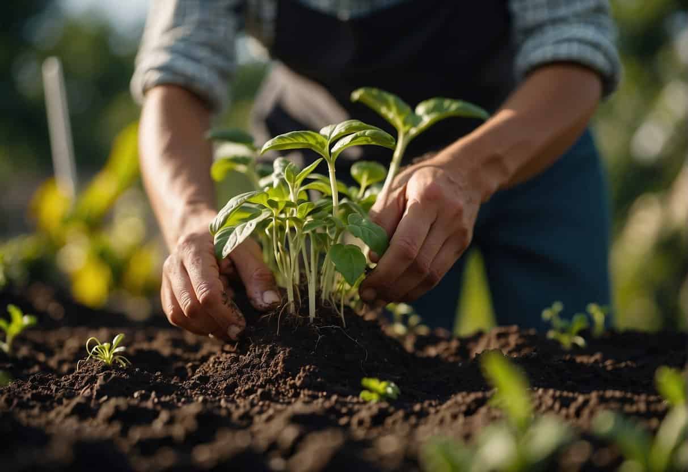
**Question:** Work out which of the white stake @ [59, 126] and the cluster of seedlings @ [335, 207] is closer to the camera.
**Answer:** The cluster of seedlings.

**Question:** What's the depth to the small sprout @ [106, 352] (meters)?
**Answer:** 0.989 m.

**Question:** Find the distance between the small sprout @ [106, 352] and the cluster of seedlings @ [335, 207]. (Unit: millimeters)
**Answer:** 270 mm.

